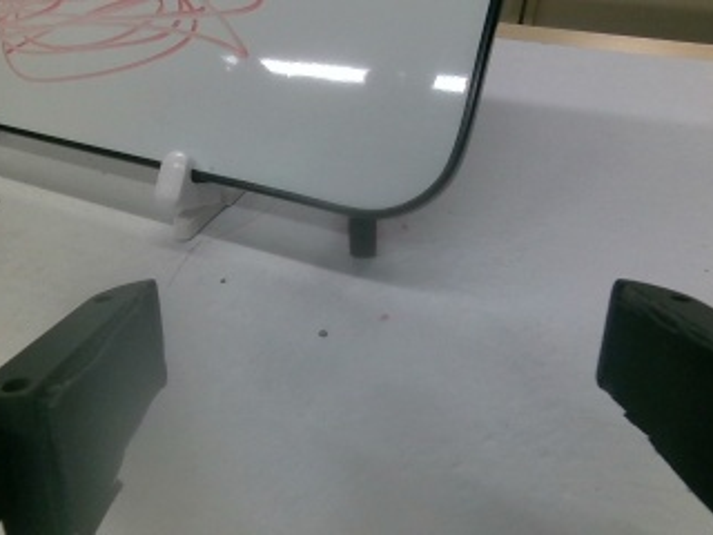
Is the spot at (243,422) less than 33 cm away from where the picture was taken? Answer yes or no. yes
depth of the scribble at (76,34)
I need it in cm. 20.2 cm
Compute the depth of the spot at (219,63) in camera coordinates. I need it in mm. 180 mm
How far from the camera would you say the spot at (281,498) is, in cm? 12.7 cm
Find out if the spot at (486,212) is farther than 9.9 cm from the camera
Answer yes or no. yes
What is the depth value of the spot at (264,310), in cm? 17.2 cm
